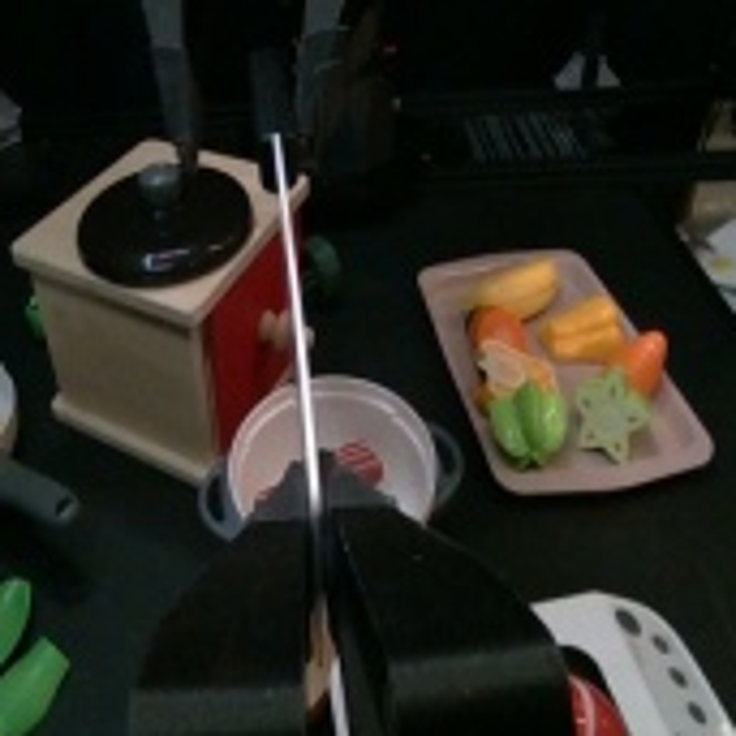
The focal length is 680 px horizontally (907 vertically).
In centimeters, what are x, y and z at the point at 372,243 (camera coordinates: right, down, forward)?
(0.3, -9.2, 66.7)

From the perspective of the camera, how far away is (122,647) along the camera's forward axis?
1.258ft

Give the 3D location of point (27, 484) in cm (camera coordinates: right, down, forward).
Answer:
(-21.5, 5.5, 40.7)

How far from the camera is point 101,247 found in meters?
0.417

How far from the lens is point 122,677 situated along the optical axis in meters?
0.371

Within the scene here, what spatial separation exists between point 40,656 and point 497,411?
0.315 metres

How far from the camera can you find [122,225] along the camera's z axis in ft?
1.411

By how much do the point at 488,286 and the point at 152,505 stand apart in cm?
30.6

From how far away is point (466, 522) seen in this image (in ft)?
1.472

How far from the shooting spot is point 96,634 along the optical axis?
38.7cm

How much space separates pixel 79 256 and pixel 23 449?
0.135 m

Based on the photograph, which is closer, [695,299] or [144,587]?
[144,587]

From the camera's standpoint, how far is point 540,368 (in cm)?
50.6

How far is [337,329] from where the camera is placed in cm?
58.0

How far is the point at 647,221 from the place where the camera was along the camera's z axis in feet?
2.278

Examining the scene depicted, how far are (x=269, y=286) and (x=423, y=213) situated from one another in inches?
11.19

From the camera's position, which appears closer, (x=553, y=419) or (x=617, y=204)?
(x=553, y=419)

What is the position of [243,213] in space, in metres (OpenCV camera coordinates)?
(-0.083, -0.077, 0.442)

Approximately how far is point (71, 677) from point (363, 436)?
0.210m

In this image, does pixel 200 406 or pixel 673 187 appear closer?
pixel 200 406

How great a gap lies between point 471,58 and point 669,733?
27.97 inches
